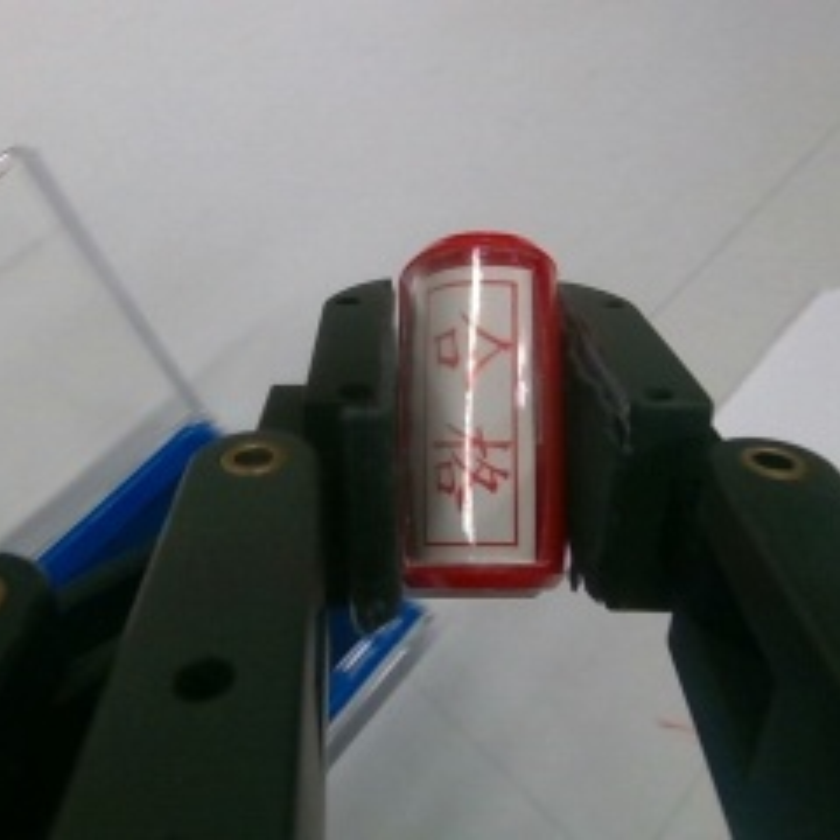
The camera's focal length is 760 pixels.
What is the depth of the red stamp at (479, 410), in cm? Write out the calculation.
Actual size ≈ 4.8 cm
Edges: (479, 232), (479, 593)
Size in pixels = 593 − 232 = 361 px
Distance from the camera = focal length × actual size / size in pixels = 760 × 4.8 / 361 = 10.1 cm
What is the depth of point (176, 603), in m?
0.060
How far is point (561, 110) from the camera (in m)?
0.297
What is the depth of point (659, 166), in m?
0.288
